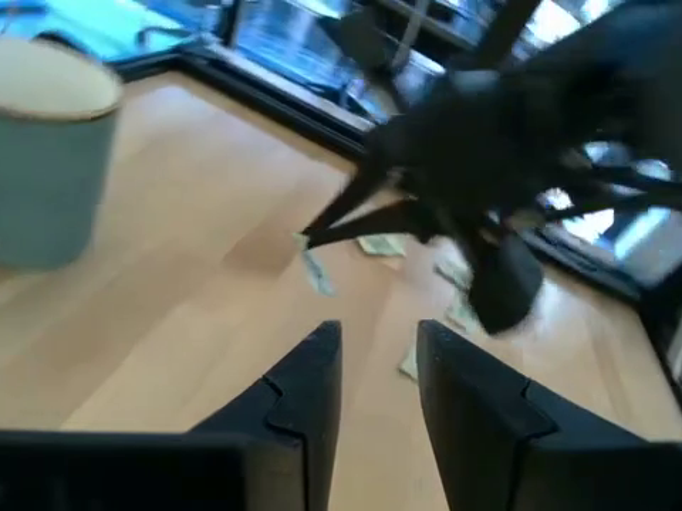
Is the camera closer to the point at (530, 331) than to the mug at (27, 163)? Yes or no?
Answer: no
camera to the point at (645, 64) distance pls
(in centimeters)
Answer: That's 16.4 cm.
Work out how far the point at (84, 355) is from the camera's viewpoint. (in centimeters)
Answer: Somewhere near 26.4 cm.
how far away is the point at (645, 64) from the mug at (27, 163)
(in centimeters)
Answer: Straight line: 28.6 cm.
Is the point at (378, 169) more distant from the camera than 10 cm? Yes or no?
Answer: yes
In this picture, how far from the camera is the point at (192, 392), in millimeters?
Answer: The depth is 276 mm.
